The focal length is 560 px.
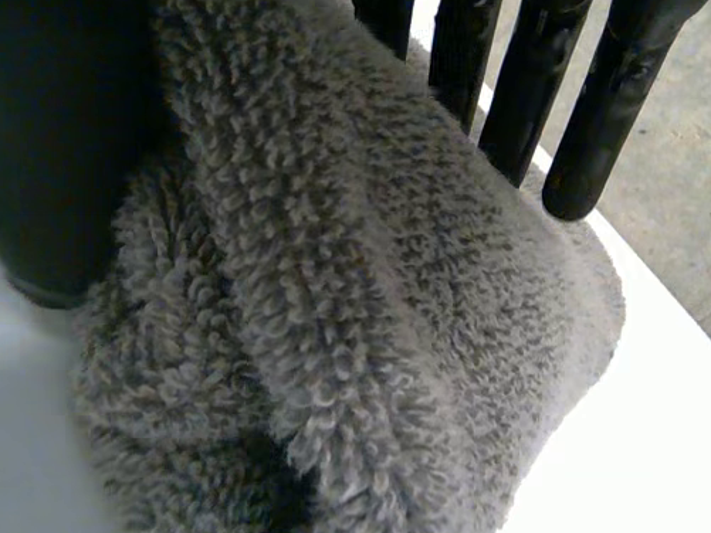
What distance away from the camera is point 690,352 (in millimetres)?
447

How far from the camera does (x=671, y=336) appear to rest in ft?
1.437

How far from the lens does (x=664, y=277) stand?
62.3cm

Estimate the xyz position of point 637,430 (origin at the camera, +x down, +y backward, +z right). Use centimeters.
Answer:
(7.4, -24.7, 12.7)

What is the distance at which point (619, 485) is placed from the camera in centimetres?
20.0

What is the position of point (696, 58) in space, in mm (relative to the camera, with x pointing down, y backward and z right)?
(-242, -624, 397)

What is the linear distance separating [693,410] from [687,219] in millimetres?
360

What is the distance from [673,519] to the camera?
210 millimetres

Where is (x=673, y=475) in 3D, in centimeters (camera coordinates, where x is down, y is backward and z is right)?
(9.1, -23.8, 13.8)

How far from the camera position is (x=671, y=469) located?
241 mm

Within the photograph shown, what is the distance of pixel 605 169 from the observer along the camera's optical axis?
118 mm

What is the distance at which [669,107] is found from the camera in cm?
63.8

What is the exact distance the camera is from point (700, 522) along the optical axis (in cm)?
22.3
